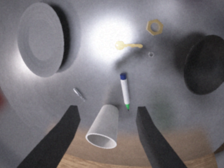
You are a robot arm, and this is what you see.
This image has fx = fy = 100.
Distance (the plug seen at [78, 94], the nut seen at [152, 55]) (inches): 8
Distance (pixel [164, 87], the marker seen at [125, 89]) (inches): 3
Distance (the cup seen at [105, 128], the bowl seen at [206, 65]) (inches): 10
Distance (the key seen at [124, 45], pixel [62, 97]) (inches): 9
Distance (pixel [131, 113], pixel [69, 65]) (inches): 8
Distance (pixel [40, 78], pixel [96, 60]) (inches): 8
